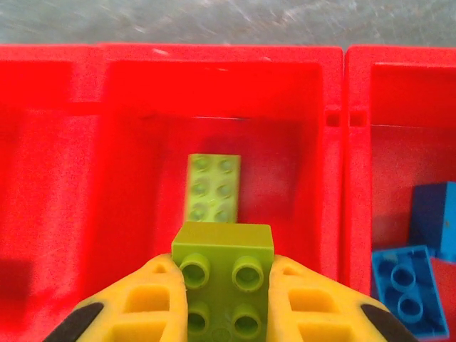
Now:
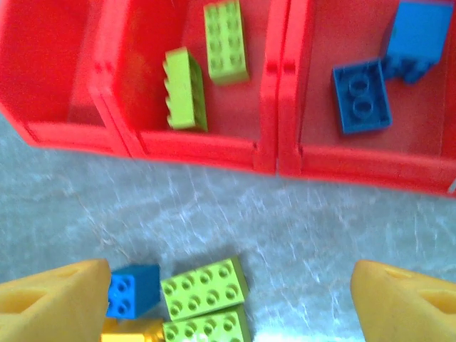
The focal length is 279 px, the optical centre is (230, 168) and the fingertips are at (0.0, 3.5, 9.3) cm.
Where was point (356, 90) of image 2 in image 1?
[400, 285]
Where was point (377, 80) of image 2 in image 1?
[425, 274]
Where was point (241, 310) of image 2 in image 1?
out of view
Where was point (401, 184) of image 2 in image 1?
out of view
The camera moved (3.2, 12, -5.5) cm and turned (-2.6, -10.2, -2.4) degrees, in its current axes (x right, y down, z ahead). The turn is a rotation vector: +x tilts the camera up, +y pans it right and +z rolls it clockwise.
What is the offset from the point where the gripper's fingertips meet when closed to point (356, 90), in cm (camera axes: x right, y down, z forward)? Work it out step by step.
Match in image 1: (400, 285)
Lens distortion: small
Corrected for the turn = (400, 285) rotated by (2.6, 10.2, 2.4) degrees = (467, 294)
Disparity in y = 294 − 90 = 204 px
Pixels from centre = 294 − 168 = 126 px
Depth = (focal length × move down − pixels from centre × move ahead) / disparity = (279 × 12 − 126 × (-5.5)) / 204 = (3348 − (-693)) / 204 = 4041 / 204 = 19.8 cm
Right of the camera = (x − centre x) × depth / focal length = (356 − 230) × 19.8 / 279 = 8.9 cm
Down from the camera = (y − centre y) × depth / focal length = (90 − 168) × 19.8 / 279 = -5.5 cm
From the fingertips = (right, down, depth) − fingertips = (8.9, -5.5, 19.8) − (0.0, 3.5, 9.3) = (8.9, -9.0, 10.5) cm
Between the fingers? no
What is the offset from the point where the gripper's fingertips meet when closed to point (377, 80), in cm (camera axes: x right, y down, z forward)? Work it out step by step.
Match in image 1: (425, 274)
Lens distortion: small
Corrected for the turn = (425, 274) rotated by (2.6, 10.2, 2.4) degrees = (500, 285)
Disparity in y = 285 − 80 = 205 px
Pixels from centre = 285 − 168 = 117 px
Depth = (focal length × move down − pixels from centre × move ahead) / disparity = (279 × 12 − 117 × (-5.5)) / 205 = (3348 − (-643.5)) / 205 = 3991.5 / 205 = 19.5 cm
Right of the camera = (x − centre x) × depth / focal length = (377 − 230) × 19.5 / 279 = 10.3 cm
Down from the camera = (y − centre y) × depth / focal length = (80 − 168) × 19.5 / 279 = -6.2 cm
From the fingertips = (right, down, depth) − fingertips = (10.3, -6.2, 19.5) − (0.0, 3.5, 9.3) = (10.3, -9.7, 10.2) cm
Between the fingers? no
